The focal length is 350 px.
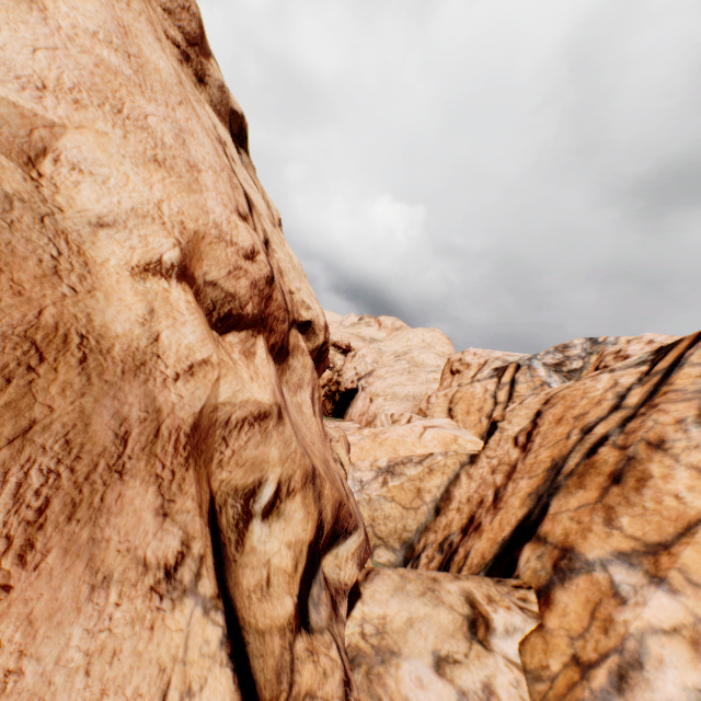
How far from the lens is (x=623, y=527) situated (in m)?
6.84

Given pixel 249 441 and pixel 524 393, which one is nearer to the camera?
pixel 249 441

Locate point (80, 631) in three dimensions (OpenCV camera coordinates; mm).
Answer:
(-1464, 1523, 1900)

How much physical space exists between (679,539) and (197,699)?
7.58m

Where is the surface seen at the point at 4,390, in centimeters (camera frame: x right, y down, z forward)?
(-181, 21, 184)

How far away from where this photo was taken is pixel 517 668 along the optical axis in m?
6.19

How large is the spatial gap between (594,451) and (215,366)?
9.98 meters

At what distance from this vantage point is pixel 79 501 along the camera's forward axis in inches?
81.3

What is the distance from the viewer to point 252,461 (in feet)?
12.9

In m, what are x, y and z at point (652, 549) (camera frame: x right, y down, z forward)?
(5.32, 3.51, 6.18)

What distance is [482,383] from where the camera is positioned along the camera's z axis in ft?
85.0

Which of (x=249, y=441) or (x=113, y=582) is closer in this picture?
(x=113, y=582)

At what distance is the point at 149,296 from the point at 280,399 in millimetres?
2257

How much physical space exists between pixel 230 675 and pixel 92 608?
134 cm

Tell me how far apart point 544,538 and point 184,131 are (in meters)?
10.7

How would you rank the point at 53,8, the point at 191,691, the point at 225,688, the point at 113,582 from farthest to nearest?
the point at 53,8
the point at 225,688
the point at 191,691
the point at 113,582

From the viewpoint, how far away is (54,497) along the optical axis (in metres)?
1.95

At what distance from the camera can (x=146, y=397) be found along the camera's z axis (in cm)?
270

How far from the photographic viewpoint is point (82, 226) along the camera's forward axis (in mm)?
2861

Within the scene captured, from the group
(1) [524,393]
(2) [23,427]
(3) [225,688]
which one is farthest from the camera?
(1) [524,393]

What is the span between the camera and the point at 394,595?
7.59 meters

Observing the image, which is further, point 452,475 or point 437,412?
point 437,412

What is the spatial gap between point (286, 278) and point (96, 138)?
15.6 ft
